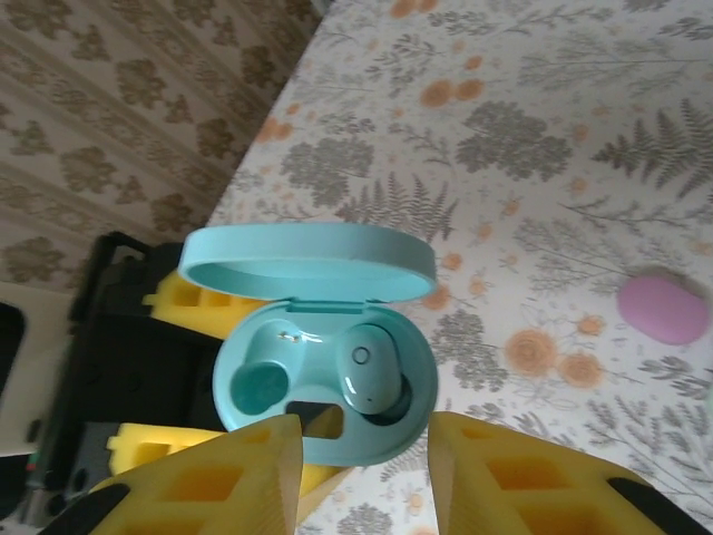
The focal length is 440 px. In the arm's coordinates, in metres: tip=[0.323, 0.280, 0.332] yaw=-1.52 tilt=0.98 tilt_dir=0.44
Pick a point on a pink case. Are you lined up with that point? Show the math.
Pink case: at (665, 309)
Spot straight below the gripper: (389, 435)
Gap right in the image ≈ 0.095 m
Gap up in the image ≈ 0.096 m
Image right, in the arm's axes = (cos(yaw), sin(yaw)) = (cos(-1.52), sin(-1.52)) = (0.051, -0.999)
Image up, in the arm's axes = (-sin(yaw), cos(yaw)) = (0.999, 0.051)
Move = gap right * image right + gap up * image up = 0.095 * (0.051, -0.999) + 0.096 * (0.999, 0.051) = (0.101, -0.090) m
Goal = tip + move = (0.323, 0.280) + (0.101, -0.090) = (0.424, 0.190) m
Distance to move = sqrt(0.101^2 + (-0.090)^2) = 0.135 m
Lined up (within 0.02 m)? 0.135 >= 0.02, so no
